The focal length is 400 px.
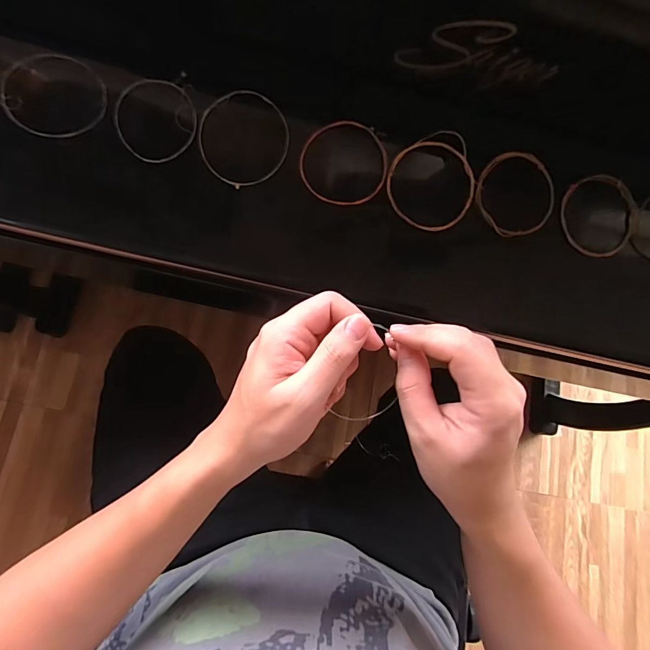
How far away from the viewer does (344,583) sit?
13.43 inches

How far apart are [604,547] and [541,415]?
0.40 meters

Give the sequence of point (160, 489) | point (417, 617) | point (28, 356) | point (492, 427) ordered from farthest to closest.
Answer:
point (28, 356) → point (417, 617) → point (160, 489) → point (492, 427)

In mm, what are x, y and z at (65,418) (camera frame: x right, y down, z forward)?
(-679, 246, 1011)

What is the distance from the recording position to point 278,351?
0.737ft

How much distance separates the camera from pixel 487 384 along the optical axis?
209 mm

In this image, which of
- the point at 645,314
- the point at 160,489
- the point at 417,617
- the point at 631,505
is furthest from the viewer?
the point at 631,505

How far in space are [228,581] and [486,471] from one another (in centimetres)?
24.0

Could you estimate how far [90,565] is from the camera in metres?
0.23

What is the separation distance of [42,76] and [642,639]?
1.69m

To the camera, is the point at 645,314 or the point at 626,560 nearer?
the point at 645,314

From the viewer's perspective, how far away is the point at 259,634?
0.26 metres

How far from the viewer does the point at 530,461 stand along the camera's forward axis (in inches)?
44.10

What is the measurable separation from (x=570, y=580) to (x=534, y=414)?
45.4 cm

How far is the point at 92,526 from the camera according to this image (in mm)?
251

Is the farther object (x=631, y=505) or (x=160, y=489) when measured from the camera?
(x=631, y=505)

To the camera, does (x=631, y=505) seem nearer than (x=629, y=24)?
No

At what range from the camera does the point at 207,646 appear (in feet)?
0.79

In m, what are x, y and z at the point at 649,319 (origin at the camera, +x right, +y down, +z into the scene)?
(0.326, -0.004, 0.408)

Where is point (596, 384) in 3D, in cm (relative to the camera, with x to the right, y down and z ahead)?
(80.4, 18.0, 118.8)

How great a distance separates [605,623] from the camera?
1.05m

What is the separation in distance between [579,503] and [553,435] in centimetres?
21.5

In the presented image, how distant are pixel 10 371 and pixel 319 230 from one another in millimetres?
960
